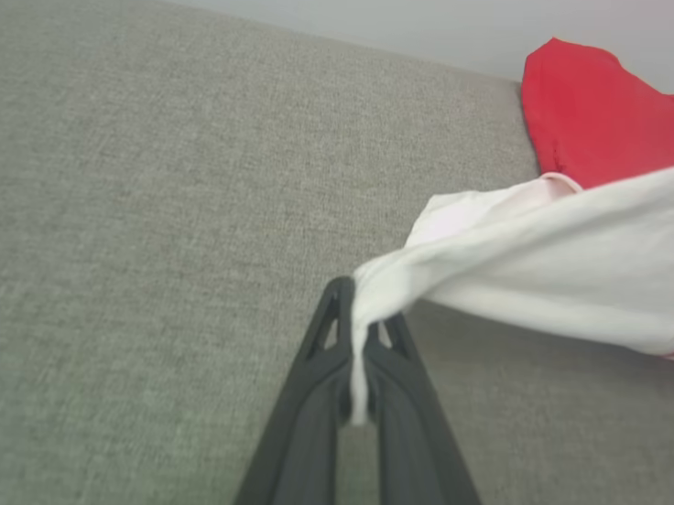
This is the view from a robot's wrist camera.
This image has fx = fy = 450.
- Camera-to-surface at column 425, row 337 range?
Options: 6.0 inches | 9.7 inches | 3.8 inches | 15.7 inches
- 6.0 inches
- Camera-to-surface at column 323, row 226 range?
Options: 7.1 inches | 4.5 inches
- 7.1 inches
- Camera-to-surface at column 97, row 477 range?
Options: 4.5 inches | 7.0 inches | 10.9 inches | 2.9 inches
- 4.5 inches
- Camera-to-surface at column 105, row 176 range?
Options: 11.3 inches | 7.1 inches
- 7.1 inches
- Camera-to-surface at column 253, row 208 range?
Options: 7.1 inches | 4.1 inches
- 7.1 inches
- Camera-to-surface at column 9, row 377 range?
Options: 2.5 inches | 5.0 inches | 3.6 inches
- 5.0 inches
- depth of the surface at column 5, row 357
Options: 8.8 inches | 15.2 inches | 5.1 inches | 26.1 inches
- 5.1 inches
- Can you estimate how far the surface at column 323, row 226 is from the surface at column 5, row 357?
Options: 4.3 inches | 3.0 inches
- 4.3 inches
